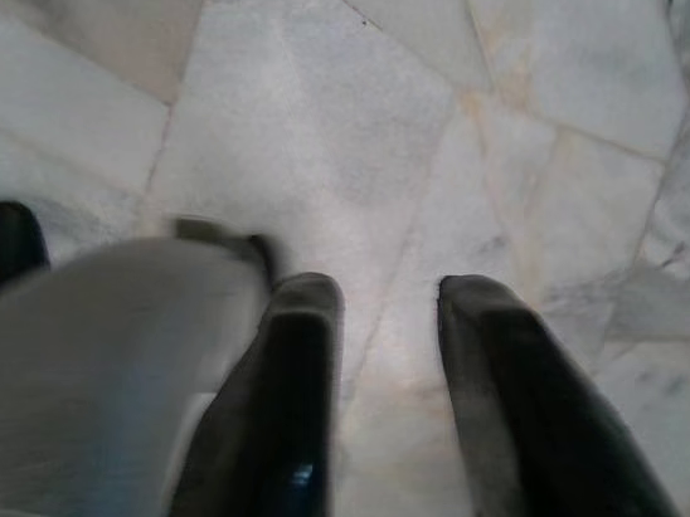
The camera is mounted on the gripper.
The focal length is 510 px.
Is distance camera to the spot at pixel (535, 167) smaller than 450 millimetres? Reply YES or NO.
NO
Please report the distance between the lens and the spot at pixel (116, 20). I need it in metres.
0.569 metres
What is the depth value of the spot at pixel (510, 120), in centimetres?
62.4 centimetres
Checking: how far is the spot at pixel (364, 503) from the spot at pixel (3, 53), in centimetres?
69.4 centimetres
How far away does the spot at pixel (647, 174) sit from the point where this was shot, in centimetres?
65.1 centimetres
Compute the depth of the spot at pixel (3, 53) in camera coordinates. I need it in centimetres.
56.8 centimetres
